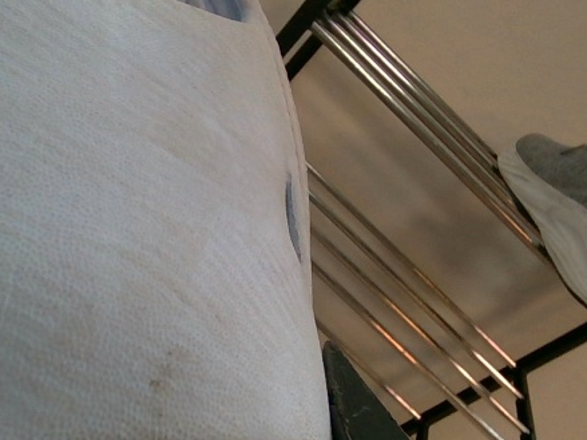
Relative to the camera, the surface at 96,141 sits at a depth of 6 cm.
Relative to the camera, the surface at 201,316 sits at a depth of 6 cm.
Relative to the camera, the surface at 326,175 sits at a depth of 53 cm.
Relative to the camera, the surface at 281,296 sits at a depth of 7 cm.
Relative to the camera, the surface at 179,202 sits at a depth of 6 cm.
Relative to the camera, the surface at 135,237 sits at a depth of 6 cm.
